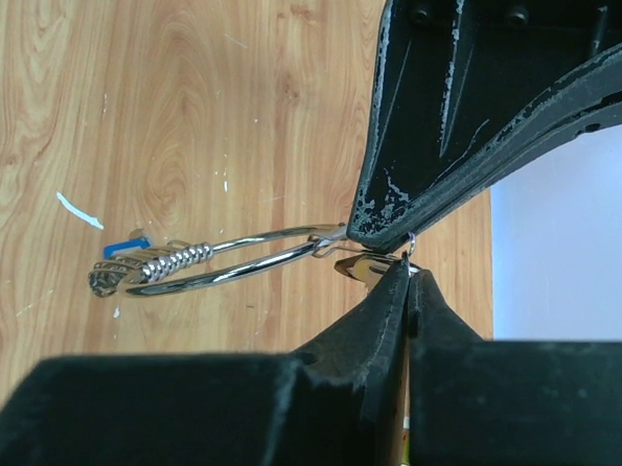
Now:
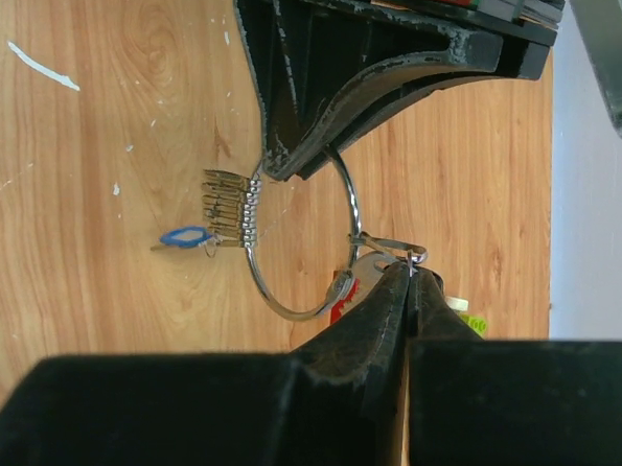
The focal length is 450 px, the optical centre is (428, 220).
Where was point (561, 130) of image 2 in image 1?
[500, 259]
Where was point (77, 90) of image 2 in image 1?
[101, 228]
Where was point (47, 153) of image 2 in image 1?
[66, 280]
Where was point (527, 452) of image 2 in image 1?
on the gripper
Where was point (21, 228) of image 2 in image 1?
[29, 347]
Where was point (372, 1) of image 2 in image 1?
moved
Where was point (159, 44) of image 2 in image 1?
[172, 192]
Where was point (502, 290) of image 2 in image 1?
hidden
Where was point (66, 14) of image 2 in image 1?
[105, 170]
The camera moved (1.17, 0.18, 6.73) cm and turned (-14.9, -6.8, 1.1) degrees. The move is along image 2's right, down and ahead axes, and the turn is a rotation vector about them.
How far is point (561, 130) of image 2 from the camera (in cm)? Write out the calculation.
Same point in image 1: (500, 259)
Lens distortion: small
Corrected for the turn = (500, 259) rotated by (14.9, 6.8, -1.1) degrees = (557, 138)
Disparity in y = 138 - 130 = 8 px, too small to triangulate
Estimated depth ≈ 69.1 cm
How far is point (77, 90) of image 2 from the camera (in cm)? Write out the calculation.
Same point in image 1: (101, 228)
Lens distortion: small
Corrected for the turn = (101, 228) rotated by (14.9, 6.8, -1.1) degrees = (168, 118)
Disparity in x = 168 - 77 = 91 px
Pixels from centre = 168 - 428 = -260 px
Depth = (focal length × move right - pixels from centre × move ahead) / disparity = (450 × 1.17 - (-260) × 6.73) / 91 = (526.5 - (-1749.8)) / 91 = 2276.3 / 91 = 25.0 cm
